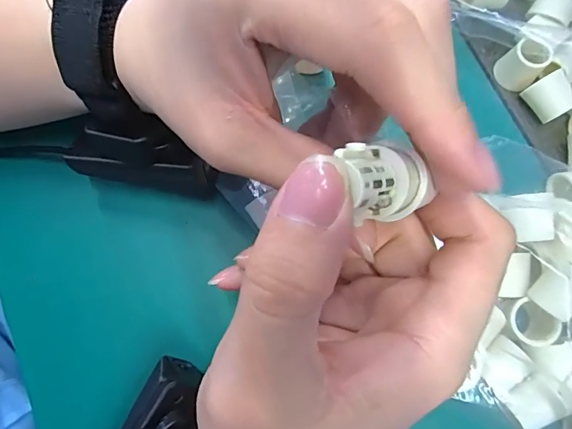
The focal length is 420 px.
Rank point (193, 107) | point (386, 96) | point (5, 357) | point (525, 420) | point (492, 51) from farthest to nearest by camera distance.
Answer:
point (5, 357)
point (492, 51)
point (525, 420)
point (193, 107)
point (386, 96)

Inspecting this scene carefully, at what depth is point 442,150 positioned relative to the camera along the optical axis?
101 millimetres

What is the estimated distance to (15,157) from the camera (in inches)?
9.46

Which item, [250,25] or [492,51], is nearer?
[250,25]

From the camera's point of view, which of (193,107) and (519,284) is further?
(519,284)

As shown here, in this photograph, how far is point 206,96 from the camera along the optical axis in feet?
0.423

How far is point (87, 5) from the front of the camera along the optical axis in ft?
0.511

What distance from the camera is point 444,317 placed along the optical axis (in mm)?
117

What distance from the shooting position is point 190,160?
0.191 meters

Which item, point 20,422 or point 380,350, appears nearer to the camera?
point 380,350

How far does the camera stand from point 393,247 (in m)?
0.146

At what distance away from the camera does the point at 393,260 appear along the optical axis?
0.146m

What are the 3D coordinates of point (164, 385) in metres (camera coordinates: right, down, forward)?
(-0.050, 0.070, 0.171)

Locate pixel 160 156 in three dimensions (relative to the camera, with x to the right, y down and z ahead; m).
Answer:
(-0.058, -0.027, 0.191)

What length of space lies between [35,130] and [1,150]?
0.026 m

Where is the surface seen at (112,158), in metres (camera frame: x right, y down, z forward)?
(-0.082, -0.026, 0.197)

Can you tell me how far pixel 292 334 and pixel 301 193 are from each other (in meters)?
0.032

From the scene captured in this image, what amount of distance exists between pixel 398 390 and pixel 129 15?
152 mm

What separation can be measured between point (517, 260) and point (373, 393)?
13.6 centimetres

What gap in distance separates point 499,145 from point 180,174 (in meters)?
0.183

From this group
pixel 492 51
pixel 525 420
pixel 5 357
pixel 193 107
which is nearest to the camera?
pixel 193 107

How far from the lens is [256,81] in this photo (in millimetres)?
125
